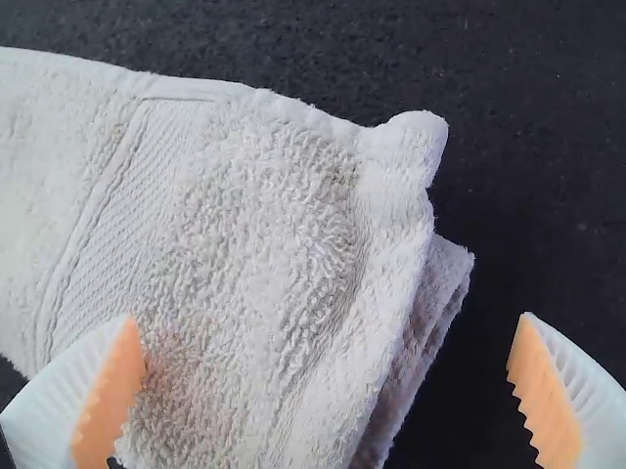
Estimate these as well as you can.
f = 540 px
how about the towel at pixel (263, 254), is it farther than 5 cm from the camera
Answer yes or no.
yes
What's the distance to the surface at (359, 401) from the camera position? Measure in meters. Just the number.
0.103
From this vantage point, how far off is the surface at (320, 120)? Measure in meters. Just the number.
0.126
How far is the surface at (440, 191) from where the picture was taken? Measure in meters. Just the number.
0.129
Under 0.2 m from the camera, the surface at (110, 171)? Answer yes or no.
yes
